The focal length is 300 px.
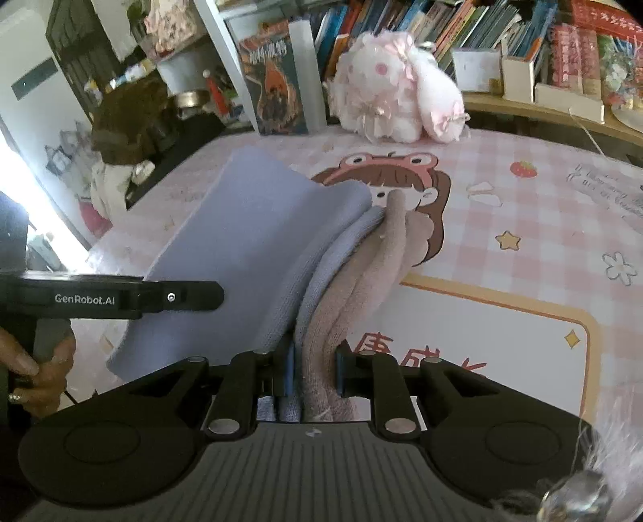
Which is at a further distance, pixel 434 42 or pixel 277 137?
pixel 277 137

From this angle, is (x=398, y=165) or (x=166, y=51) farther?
(x=166, y=51)

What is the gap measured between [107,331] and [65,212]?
9.009 ft

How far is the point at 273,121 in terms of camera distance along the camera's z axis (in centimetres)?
57.7

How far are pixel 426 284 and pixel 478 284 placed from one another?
45mm

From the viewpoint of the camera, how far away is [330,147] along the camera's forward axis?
1.556 feet

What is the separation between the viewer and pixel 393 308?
23.4 centimetres

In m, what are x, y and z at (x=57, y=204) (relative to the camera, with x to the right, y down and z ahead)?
(-2.345, -0.584, 2.002)

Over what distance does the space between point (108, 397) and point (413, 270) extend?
242mm

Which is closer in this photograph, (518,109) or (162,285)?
(162,285)

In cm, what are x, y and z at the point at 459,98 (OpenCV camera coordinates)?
(21.2, -24.1, 34.0)

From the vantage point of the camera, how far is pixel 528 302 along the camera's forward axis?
19.2 cm

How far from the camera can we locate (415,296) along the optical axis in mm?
234

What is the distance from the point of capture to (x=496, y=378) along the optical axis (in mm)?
166

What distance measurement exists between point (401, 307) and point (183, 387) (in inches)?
7.67

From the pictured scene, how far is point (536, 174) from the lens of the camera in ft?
0.919

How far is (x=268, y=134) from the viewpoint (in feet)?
2.008

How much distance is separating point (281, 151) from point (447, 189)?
0.325 metres

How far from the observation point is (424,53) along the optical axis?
0.334m

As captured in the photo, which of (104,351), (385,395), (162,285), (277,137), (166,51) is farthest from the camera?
(166,51)

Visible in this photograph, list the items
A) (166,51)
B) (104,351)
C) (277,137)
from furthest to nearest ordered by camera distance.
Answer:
(166,51), (277,137), (104,351)

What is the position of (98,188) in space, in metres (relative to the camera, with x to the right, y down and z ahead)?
(-0.668, -0.249, 0.751)

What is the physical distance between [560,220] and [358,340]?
0.243 metres
